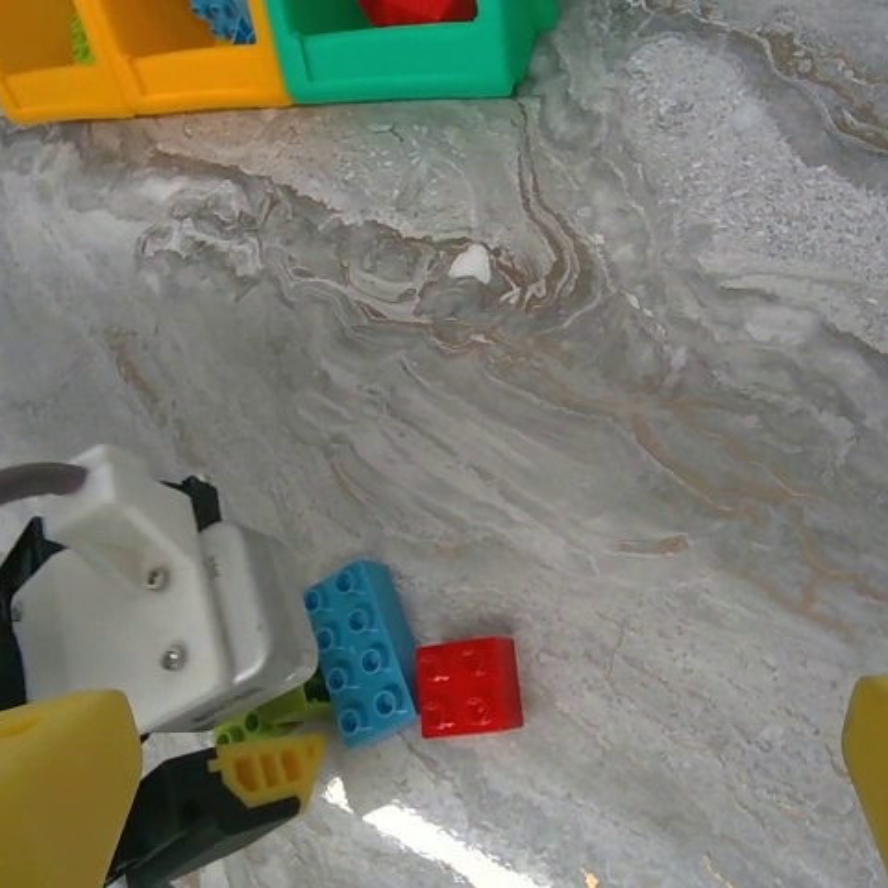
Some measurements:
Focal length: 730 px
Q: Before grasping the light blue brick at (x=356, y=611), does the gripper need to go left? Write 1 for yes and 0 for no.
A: 1
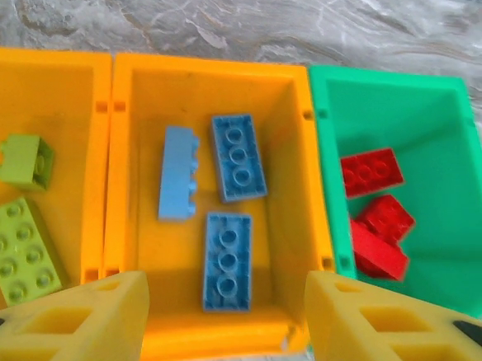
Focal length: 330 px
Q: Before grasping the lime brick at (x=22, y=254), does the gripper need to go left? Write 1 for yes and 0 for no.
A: 1
